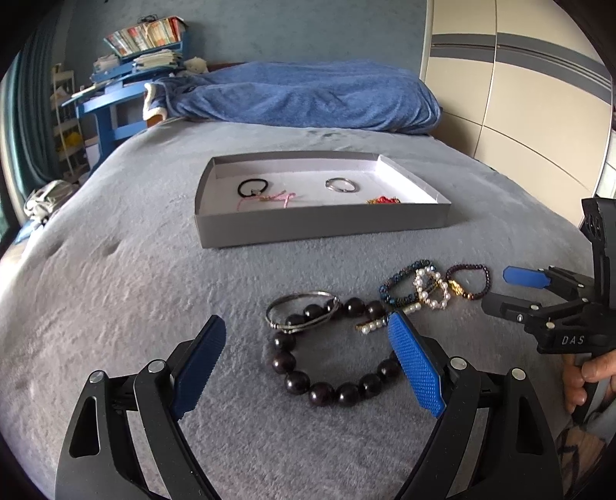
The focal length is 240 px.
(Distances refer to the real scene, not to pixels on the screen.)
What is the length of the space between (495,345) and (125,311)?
293mm

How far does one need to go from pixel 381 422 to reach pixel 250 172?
1.160 ft

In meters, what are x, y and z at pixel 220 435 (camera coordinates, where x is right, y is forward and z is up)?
(-0.045, 0.090, -0.093)

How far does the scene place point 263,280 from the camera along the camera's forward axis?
0.602 ft

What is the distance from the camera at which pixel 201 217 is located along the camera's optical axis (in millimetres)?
181

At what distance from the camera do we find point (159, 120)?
2.441 ft

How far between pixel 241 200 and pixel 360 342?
217mm

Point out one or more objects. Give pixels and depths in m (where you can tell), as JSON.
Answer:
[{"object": "black hair tie", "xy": [251, 187]}, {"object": "pink cord", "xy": [269, 198]}, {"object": "large dark bead bracelet", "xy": [327, 365]}, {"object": "blue blanket", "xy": [300, 96], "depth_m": 0.847}, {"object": "red charm", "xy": [385, 200]}, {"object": "silver ring bangle", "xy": [340, 185]}]

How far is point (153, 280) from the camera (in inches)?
6.69

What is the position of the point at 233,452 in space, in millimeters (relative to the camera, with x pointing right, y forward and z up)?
(-37, 83, -99)

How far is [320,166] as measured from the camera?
37.3cm

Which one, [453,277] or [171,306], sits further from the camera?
[453,277]

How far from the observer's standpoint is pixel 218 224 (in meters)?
0.19

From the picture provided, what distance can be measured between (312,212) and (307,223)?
0.01 meters

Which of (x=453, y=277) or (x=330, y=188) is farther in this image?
(x=330, y=188)

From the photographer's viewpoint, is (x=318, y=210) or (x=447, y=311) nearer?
(x=447, y=311)

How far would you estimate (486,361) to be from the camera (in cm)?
12.5

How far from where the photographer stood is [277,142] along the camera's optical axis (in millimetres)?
544
